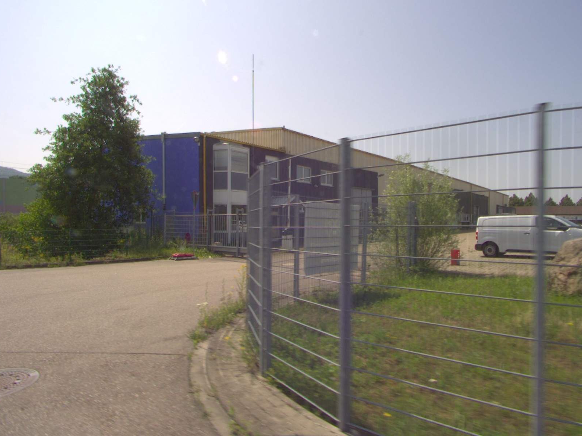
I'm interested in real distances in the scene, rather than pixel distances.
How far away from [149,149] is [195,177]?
591cm

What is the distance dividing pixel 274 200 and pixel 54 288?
769 cm

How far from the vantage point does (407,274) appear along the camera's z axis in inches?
415

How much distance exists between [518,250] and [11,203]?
59822 millimetres

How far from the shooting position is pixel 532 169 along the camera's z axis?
6.53 ft

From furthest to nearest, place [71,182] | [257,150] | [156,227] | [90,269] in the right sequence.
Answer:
1. [257,150]
2. [156,227]
3. [71,182]
4. [90,269]

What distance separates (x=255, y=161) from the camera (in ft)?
80.3

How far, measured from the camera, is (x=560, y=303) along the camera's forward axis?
6.92 metres

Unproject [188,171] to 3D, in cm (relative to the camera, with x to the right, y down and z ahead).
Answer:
(-623, -270, 2180)

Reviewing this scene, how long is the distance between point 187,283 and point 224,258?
7.61 meters

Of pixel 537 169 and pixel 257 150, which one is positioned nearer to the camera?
pixel 537 169

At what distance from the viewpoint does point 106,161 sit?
1900 cm

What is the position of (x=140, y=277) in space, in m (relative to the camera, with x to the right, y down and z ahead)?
(-4.39, 1.68, 10.42)

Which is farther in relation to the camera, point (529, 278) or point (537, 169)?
point (529, 278)

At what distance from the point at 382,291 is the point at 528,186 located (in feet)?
22.6

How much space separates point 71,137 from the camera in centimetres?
1874

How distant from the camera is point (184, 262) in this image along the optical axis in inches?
576

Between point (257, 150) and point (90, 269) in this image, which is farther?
point (257, 150)

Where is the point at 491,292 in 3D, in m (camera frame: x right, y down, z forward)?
(4.83, 1.72, 8.55)

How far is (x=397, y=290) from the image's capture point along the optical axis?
332 inches

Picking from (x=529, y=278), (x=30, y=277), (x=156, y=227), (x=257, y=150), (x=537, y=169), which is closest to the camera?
(x=537, y=169)

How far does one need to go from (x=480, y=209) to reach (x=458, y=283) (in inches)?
2838

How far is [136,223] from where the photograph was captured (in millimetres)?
21677
